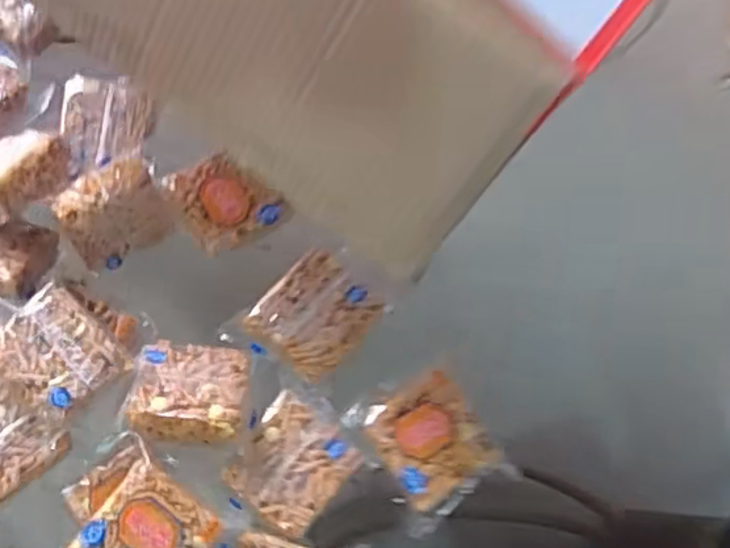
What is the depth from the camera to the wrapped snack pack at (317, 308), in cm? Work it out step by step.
Edge pixels: (339, 258), (263, 354)
Real size across the view ~ 8.0 cm
Size in the image = sqrt((339 - 263)**2 + (354 - 258)**2) = 122 px
Focal length ~ 810 px
Depth = focal length * real size / size in the image = 810 * 8.0 / 122 = 53.1 cm
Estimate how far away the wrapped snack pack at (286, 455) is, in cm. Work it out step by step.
Edge pixels: (335, 414), (251, 516)
Real size across the view ~ 8.2 cm
Size in the image = sqrt((335 - 251)**2 + (516 - 414)**2) = 132 px
Depth = focal length * real size / size in the image = 810 * 8.2 / 132 = 50.3 cm
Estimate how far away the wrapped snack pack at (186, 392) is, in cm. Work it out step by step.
Edge pixels: (126, 394), (249, 394)
Real size across the view ~ 7.7 cm
Size in the image = 249 - 126 = 123 px
Depth = focal length * real size / size in the image = 810 * 7.7 / 123 = 50.7 cm
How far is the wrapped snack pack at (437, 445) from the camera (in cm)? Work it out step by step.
Edge pixels: (380, 394), (454, 508)
Real size across the view ~ 8.6 cm
Size in the image = sqrt((454 - 380)**2 + (508 - 394)**2) = 136 px
Depth = focal length * real size / size in the image = 810 * 8.6 / 136 = 51.2 cm
